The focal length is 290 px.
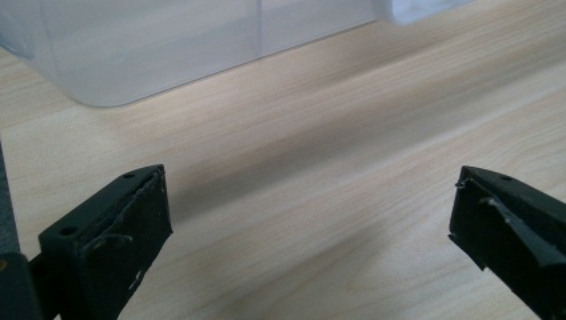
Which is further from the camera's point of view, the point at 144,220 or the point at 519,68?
the point at 519,68

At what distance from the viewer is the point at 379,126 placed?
0.457ft

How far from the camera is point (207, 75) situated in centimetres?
14.1

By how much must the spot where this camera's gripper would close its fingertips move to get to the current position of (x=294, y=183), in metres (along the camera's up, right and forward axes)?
(-0.003, -0.005, 0.016)

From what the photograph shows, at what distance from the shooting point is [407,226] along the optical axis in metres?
0.126

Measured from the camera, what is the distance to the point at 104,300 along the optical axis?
0.208 feet

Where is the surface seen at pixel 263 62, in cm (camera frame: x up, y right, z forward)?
(4.9, -1.0, 14.5)

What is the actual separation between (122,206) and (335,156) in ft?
0.297

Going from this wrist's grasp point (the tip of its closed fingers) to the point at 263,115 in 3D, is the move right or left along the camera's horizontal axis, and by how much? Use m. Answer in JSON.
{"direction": "left", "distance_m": 0.019}

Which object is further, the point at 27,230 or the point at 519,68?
the point at 519,68

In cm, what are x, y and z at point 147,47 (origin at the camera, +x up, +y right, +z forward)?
(5.7, -6.8, 14.4)

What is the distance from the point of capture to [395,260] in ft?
0.400

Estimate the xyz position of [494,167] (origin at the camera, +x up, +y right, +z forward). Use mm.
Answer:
(-3, 100, 136)

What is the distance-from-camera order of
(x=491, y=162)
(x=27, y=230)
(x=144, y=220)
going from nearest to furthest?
(x=144, y=220), (x=27, y=230), (x=491, y=162)

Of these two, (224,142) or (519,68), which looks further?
(519,68)

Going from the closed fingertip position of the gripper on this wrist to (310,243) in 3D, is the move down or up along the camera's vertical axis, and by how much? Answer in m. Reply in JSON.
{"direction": "down", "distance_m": 0.028}

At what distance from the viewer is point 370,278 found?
0.391 ft

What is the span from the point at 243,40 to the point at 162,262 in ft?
0.364

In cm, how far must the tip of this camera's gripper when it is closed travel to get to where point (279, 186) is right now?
1.9

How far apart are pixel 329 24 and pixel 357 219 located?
10.2 centimetres

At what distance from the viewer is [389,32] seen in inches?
6.09

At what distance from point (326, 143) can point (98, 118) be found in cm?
10.6

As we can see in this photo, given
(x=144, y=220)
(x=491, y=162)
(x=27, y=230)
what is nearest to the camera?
(x=144, y=220)

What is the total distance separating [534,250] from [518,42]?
0.148 metres

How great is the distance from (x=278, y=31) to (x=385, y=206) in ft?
0.336

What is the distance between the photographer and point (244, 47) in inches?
5.78

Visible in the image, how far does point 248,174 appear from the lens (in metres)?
0.129
